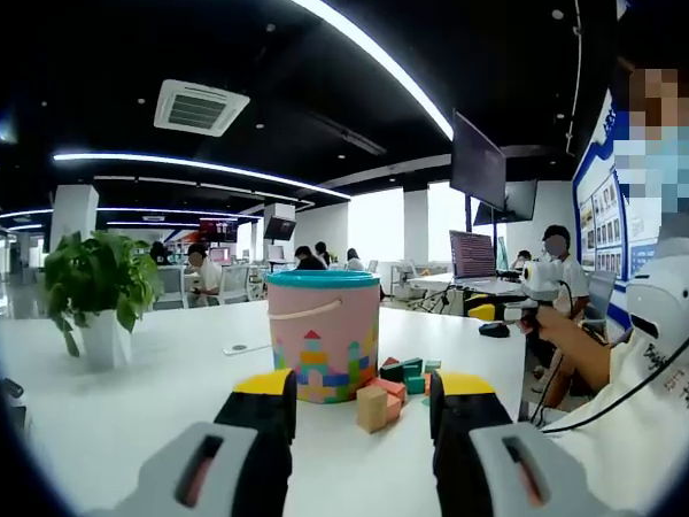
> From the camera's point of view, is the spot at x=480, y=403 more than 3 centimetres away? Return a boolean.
True
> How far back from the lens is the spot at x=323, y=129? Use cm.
Around 331.0 centimetres.
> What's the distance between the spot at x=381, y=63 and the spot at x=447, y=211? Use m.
About 3.557 metres apart.
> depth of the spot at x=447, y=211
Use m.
The spot at x=447, y=211 sits about 4.502 metres away.
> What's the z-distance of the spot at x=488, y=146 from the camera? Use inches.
Estimated at 38.7 inches.
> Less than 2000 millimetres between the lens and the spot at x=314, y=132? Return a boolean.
False
